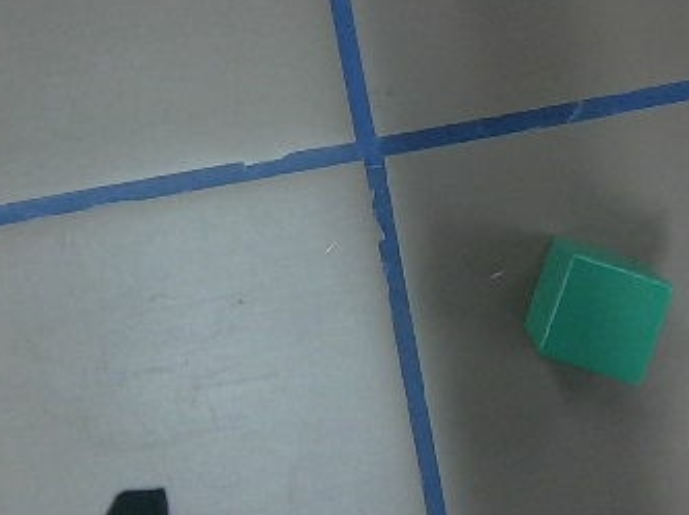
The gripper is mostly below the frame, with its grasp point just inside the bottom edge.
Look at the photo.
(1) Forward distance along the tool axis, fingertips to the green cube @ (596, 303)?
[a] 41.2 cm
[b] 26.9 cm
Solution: b
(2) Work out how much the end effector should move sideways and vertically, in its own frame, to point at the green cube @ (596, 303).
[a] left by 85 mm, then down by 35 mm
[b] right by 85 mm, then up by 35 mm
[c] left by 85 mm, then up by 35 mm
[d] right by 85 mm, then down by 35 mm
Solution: d
